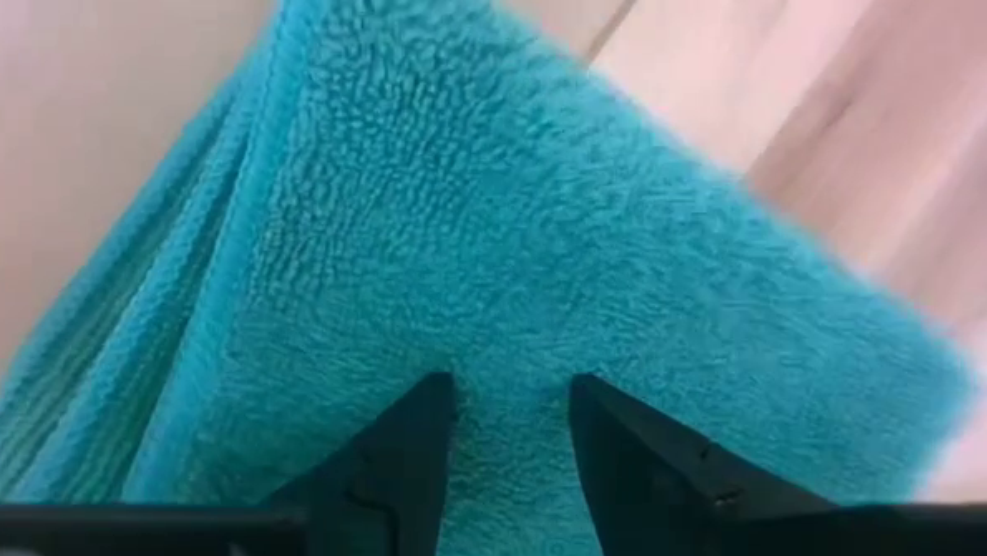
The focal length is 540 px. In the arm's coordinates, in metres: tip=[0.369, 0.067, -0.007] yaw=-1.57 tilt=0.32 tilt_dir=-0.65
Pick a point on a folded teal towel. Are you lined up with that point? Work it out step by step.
Folded teal towel: at (508, 357)
Spot straight below the gripper: (506, 390)
Error right in the image ≈ 0.000 m
Error up in the image ≈ 0.007 m
Image right, in the arm's axes = (cos(yaw), sin(yaw)) = (cos(-1.57), sin(-1.57)) = (0.001, -1.000)
Image up, in the arm's axes = (-sin(yaw), cos(yaw)) = (1.000, 0.001)
Move = error right · image right + error up · image up = 0.000 · (0.001, -1.000) + 0.007 · (1.000, 0.001) = (0.007, 0.000) m
Target = tip + move = (0.369, 0.067) + (0.007, 0.000) = (0.376, 0.067) m
Distance to move = √(0.007² + 0.000²) = 0.007 m
Lined up (within 0.02 m)? 0.007 < 0.02, so yes
